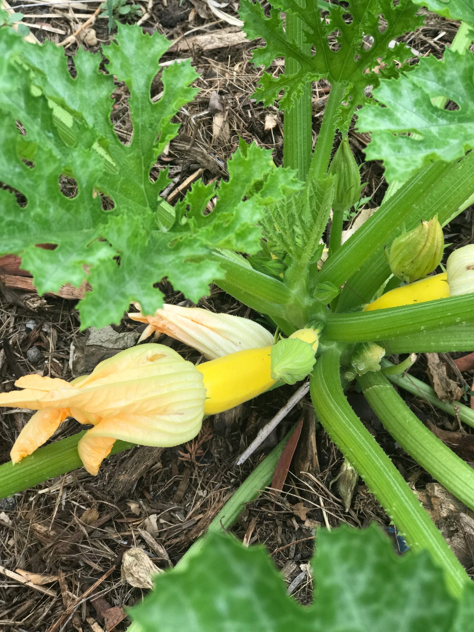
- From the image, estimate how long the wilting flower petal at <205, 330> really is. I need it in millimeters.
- 105 mm.
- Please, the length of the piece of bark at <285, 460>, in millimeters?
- 62 mm.
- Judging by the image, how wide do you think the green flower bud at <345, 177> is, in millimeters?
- 22 mm.
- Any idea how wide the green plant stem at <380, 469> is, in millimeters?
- 20 mm.
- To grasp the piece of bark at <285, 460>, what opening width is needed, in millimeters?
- 10 mm.
